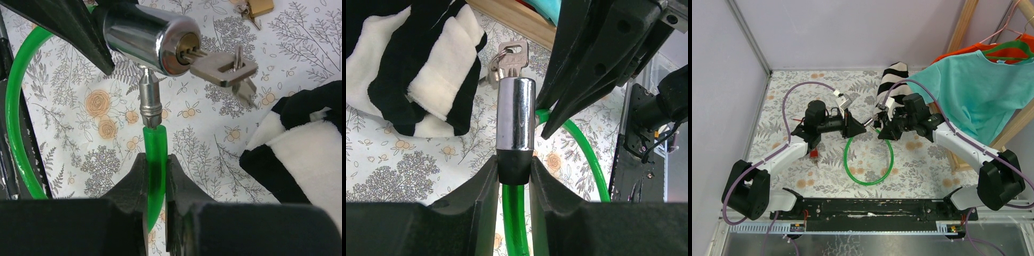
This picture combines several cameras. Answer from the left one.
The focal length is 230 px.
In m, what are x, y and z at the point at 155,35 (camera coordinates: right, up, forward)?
(-0.005, 0.031, 0.077)

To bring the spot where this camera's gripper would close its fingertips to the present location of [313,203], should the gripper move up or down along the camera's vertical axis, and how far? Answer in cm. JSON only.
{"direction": "down", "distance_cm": 5.1}

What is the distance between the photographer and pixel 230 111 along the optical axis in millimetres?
290

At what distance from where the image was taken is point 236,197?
27.7 centimetres

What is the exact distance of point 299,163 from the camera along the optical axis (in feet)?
0.744

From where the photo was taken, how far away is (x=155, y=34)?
3.05 inches

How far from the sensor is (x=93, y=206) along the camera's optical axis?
1.30 inches

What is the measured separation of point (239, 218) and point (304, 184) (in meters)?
0.228

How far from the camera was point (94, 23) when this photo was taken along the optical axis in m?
0.103

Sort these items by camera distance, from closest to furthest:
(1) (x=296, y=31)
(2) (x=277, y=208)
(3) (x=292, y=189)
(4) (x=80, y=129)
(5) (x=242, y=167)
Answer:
(2) (x=277, y=208), (3) (x=292, y=189), (5) (x=242, y=167), (1) (x=296, y=31), (4) (x=80, y=129)

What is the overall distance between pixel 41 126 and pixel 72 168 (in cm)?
8.4

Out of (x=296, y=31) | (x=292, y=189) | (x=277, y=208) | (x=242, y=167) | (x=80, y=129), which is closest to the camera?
(x=277, y=208)

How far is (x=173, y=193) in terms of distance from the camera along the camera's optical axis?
84 mm

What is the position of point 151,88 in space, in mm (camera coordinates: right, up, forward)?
(-9, 18, 104)

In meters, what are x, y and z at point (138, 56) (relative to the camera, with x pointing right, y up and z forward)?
(-0.013, 0.027, 0.087)

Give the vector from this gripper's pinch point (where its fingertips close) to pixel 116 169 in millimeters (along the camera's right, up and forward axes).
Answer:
(-67, -36, 161)

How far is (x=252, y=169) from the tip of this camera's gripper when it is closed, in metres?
0.146

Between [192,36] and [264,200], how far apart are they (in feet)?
0.804

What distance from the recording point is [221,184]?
0.926 ft

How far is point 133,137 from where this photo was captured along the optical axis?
0.311 meters

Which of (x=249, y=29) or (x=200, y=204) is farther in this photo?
(x=249, y=29)

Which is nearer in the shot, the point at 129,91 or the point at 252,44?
the point at 252,44

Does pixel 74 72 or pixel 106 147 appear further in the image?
pixel 74 72

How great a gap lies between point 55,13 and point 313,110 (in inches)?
9.02

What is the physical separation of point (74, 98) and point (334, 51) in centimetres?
34.0

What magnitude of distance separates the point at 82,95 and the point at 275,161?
0.873 ft

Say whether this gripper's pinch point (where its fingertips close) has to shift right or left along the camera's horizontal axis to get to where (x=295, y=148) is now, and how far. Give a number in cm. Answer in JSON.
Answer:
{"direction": "right", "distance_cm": 12.8}
